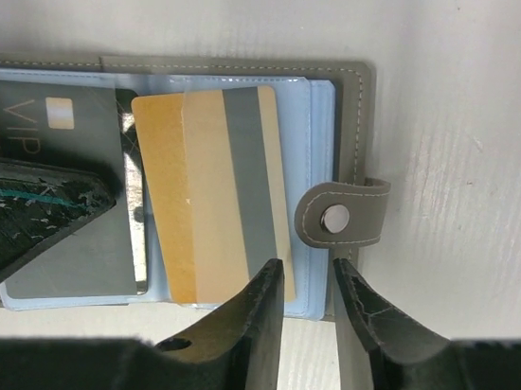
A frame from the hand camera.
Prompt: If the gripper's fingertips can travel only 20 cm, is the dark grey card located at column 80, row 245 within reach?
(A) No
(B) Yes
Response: (B) Yes

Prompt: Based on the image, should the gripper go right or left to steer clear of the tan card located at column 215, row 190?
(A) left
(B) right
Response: (B) right

